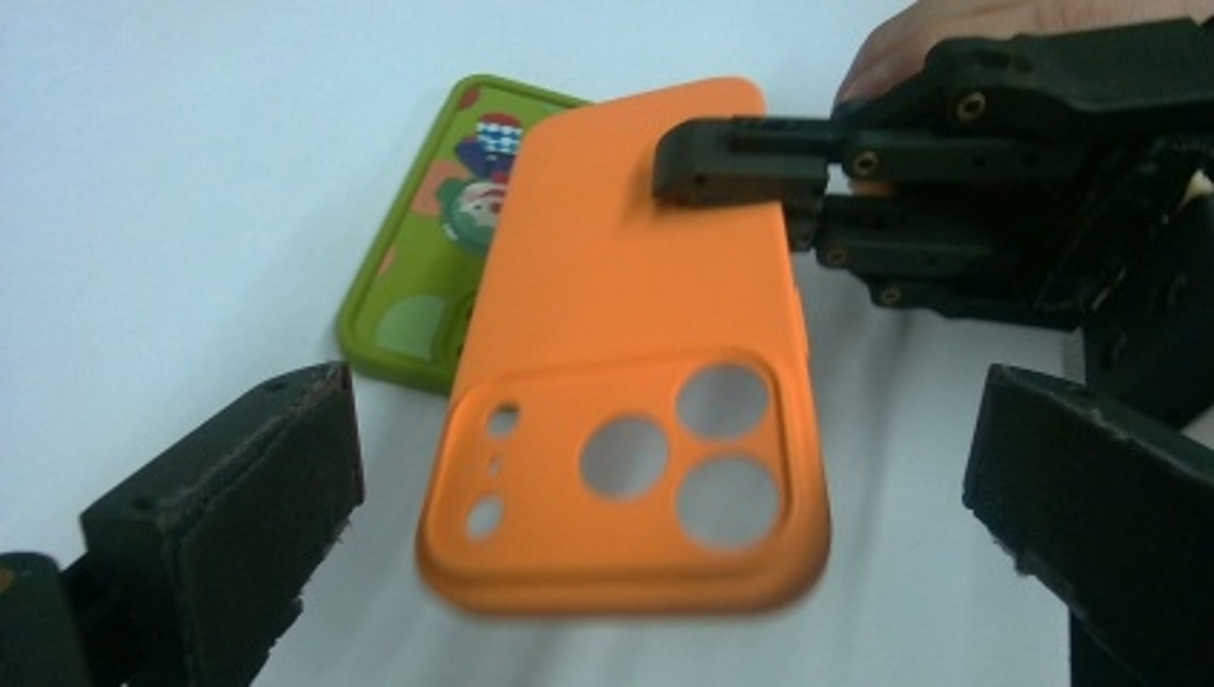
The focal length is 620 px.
> Horizontally in the image, is the orange case near <639, 307> on the left or the right of the green case near <408, 307>?
right
> If the orange case near <639, 307> is the reference, is the green case near <408, 307> closer to the camera or farther away?
farther
> Quick check: is the orange case near <639, 307> less than 100 mm wide? Return a boolean.
true
